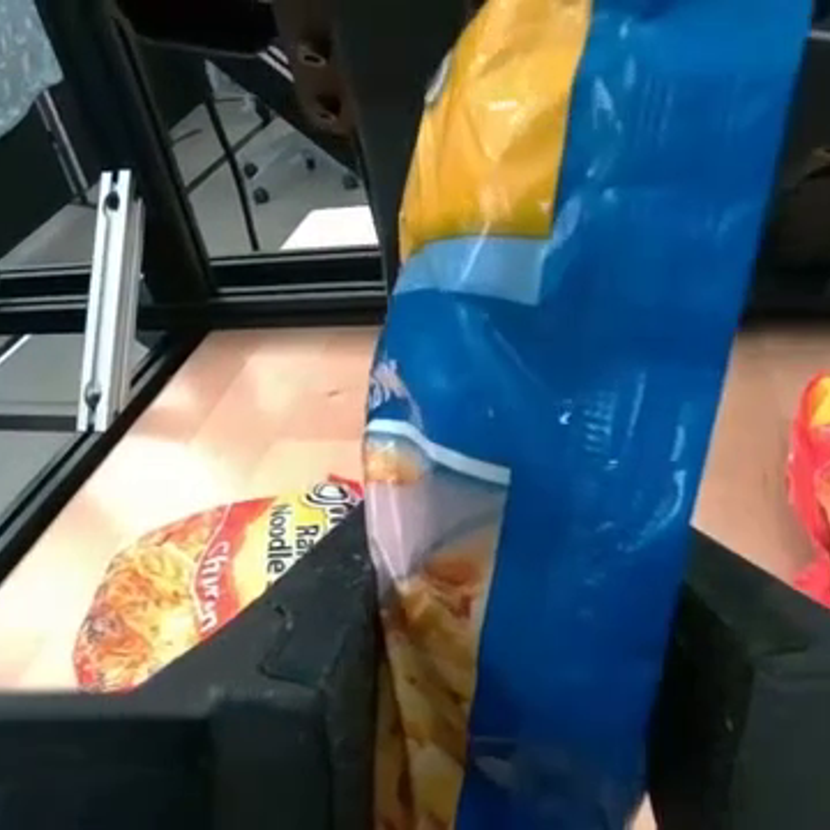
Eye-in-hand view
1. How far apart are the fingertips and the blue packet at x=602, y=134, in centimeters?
6 cm.
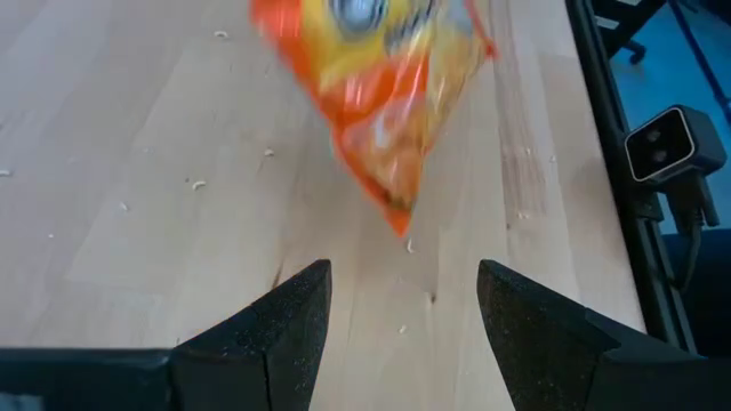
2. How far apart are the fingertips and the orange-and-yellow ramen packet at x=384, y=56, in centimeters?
8 cm.
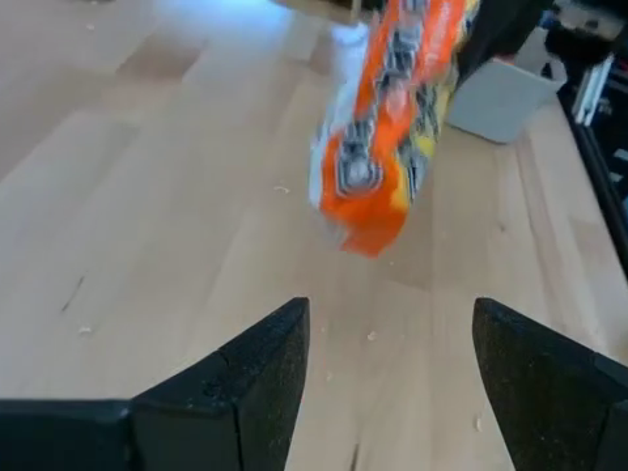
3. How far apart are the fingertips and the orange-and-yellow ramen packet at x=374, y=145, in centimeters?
8 cm.
